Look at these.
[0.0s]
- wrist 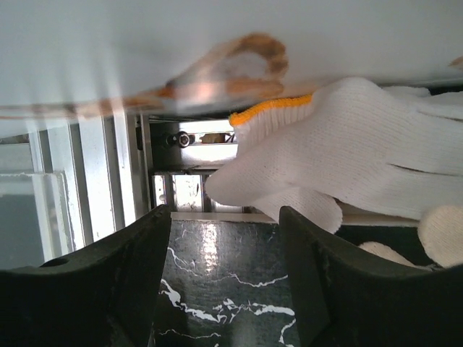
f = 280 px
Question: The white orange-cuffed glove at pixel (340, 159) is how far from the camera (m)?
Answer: Somewhere near 0.147 meters.

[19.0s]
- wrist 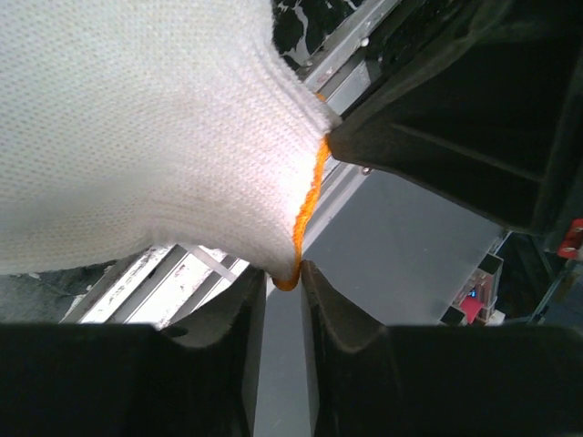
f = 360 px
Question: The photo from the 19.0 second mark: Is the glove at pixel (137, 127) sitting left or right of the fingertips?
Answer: From what I can see, left.

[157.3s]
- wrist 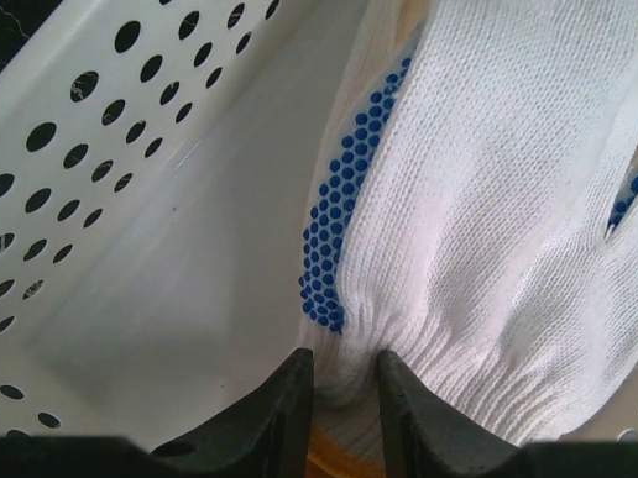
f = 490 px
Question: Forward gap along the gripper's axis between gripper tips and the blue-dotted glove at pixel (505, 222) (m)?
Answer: 0.014 meters from the fingertips.

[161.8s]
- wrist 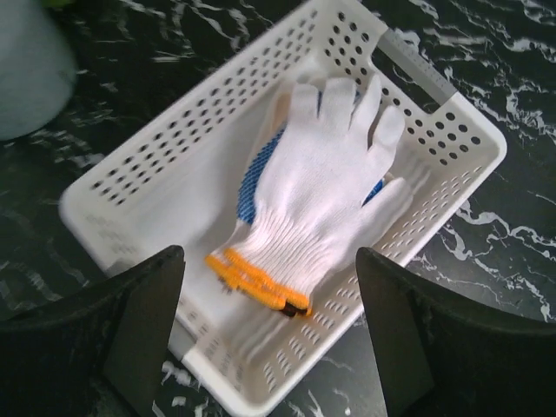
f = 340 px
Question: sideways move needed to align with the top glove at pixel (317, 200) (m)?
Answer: It's 0.038 meters right.

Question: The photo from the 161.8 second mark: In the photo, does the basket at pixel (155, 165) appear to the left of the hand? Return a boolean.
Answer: True

